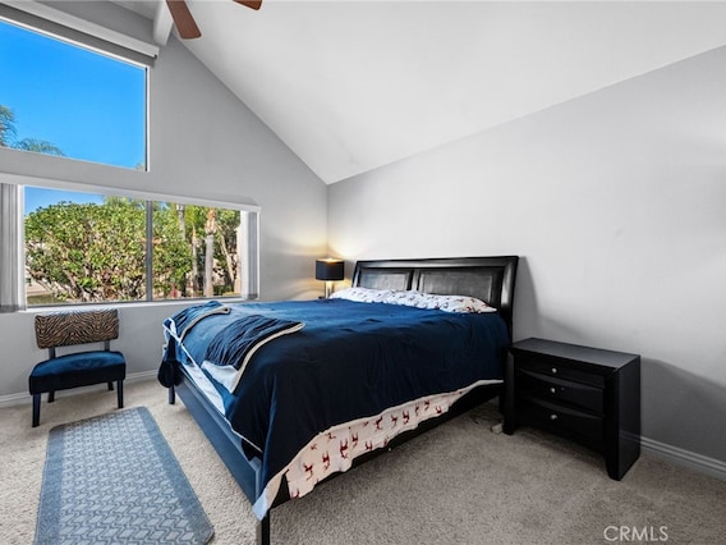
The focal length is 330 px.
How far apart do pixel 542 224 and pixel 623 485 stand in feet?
6.03

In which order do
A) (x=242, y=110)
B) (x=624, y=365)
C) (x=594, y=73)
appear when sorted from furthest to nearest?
(x=242, y=110) → (x=594, y=73) → (x=624, y=365)

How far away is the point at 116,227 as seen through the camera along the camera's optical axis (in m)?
3.56

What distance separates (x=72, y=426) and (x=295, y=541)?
2.15 meters

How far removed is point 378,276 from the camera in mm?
4131

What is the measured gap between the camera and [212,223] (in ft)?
14.0

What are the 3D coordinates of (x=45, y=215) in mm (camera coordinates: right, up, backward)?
(-3188, 570, -3170)

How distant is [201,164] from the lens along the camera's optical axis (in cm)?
396

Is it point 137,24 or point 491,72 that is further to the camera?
point 137,24

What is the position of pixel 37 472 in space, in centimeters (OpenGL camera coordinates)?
(-193, -118, -187)

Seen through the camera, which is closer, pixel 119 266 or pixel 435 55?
pixel 435 55

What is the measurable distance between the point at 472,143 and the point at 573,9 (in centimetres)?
125

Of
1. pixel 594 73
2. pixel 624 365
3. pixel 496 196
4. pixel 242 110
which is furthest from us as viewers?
pixel 242 110

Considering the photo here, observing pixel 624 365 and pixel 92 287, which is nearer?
pixel 624 365

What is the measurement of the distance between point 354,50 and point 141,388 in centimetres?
388

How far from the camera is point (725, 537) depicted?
156 centimetres

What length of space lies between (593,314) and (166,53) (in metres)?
5.08

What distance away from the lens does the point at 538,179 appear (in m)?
2.87

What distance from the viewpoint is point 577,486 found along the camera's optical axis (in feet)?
6.19

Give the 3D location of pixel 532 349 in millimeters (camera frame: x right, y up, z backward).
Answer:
(1168, -537, -2363)

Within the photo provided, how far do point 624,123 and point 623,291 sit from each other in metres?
1.18

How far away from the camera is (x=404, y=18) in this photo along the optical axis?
264 centimetres

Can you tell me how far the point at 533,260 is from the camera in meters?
2.90
